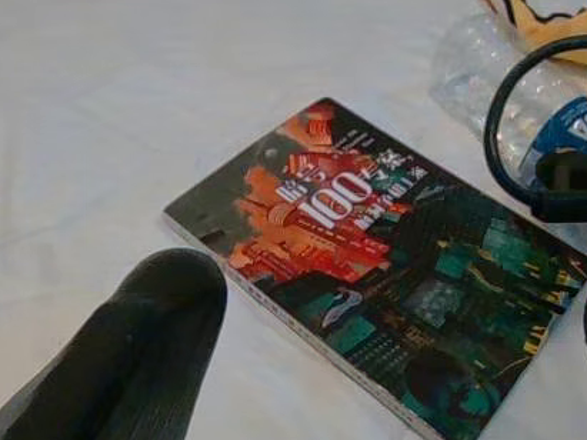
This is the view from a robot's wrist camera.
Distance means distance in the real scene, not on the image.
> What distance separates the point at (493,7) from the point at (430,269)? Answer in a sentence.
Taking depth into account, the point at (493,7) and the point at (430,269) are 325 millimetres apart.
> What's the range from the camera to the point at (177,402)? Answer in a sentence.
The point at (177,402) appears at a camera distance of 85 millimetres.
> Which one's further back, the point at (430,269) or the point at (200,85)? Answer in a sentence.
Comparing how far the point at (430,269) and the point at (200,85) are from the camera, the farther is the point at (200,85).
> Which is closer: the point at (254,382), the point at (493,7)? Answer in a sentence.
Depth-wise, of the point at (254,382) and the point at (493,7), the nearer is the point at (254,382).
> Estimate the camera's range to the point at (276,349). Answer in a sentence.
The z-distance from the camera to the point at (276,349) is 287 millimetres.
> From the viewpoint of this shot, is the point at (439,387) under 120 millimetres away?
No
